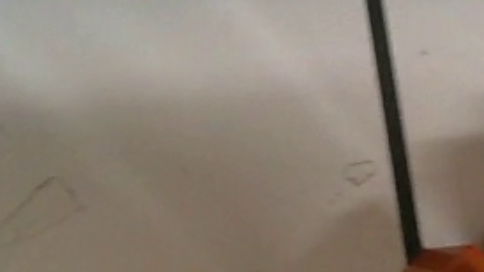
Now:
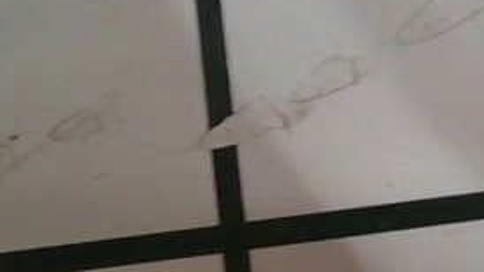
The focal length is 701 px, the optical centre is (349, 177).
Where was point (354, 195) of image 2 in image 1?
out of view
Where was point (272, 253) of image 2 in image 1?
out of view
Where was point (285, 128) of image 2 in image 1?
out of view
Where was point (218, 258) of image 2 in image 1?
out of view
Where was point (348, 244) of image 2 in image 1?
out of view
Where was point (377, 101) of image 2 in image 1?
out of view
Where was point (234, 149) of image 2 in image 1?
out of view
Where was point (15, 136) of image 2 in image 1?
out of view
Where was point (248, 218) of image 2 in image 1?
out of view
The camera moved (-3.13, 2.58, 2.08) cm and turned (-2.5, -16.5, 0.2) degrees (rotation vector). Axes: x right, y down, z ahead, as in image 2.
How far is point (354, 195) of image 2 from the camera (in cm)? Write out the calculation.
In image 1: out of view, so can't triangulate
Estimated depth ~ 10.0 cm
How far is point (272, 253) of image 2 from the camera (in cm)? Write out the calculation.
In image 1: out of view, so can't triangulate
Estimated depth ~ 9.8 cm
